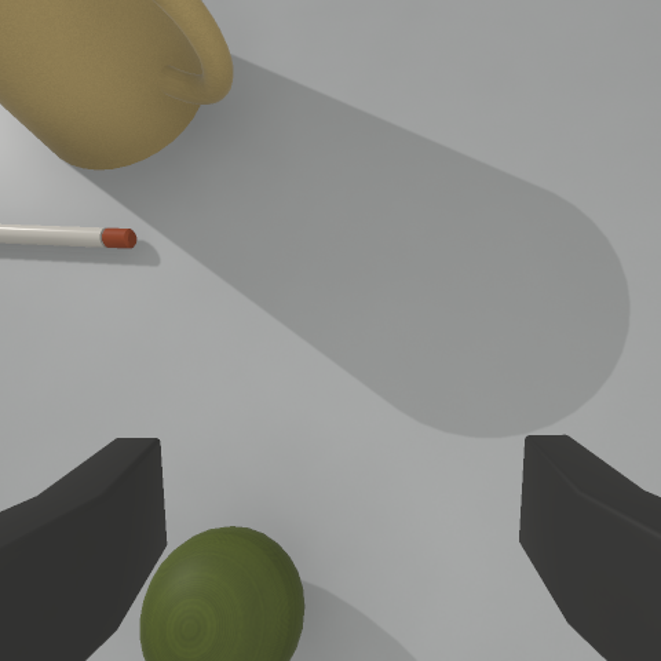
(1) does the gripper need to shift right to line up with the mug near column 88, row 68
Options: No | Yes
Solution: No
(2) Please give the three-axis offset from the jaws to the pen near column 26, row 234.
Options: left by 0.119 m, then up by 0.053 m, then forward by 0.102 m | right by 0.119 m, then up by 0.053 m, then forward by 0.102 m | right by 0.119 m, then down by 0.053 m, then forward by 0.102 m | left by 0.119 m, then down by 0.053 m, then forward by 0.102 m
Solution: left by 0.119 m, then up by 0.053 m, then forward by 0.102 m
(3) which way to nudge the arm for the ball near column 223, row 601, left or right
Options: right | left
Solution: left
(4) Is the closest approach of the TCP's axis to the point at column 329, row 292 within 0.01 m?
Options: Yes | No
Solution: No
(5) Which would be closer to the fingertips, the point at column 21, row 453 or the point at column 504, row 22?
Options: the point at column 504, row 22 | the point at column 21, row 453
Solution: the point at column 21, row 453
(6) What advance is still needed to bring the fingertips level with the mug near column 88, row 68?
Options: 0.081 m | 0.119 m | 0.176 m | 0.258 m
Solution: 0.081 m
